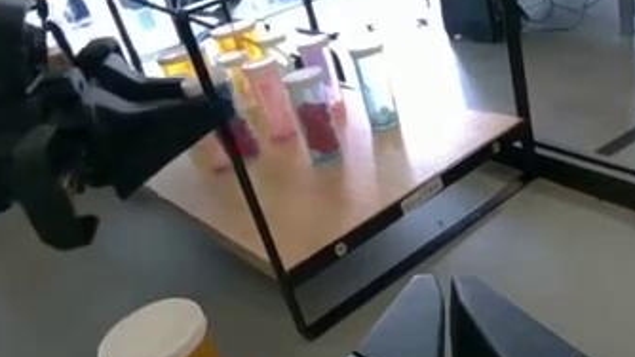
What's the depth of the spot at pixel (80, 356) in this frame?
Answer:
The depth is 15.6 in.
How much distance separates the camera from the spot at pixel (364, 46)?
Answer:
The camera is 17.4 in from the spot at pixel (364, 46).
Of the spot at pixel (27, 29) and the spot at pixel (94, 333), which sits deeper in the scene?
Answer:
That would be the spot at pixel (94, 333).
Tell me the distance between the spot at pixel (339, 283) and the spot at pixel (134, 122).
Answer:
About 6.0 in, straight-line.
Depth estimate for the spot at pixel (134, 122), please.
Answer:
Looks like 14.5 in.
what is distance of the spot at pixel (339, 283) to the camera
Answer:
It's about 15.0 in away.
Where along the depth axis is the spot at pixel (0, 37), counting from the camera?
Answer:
Roughly 14.0 in.
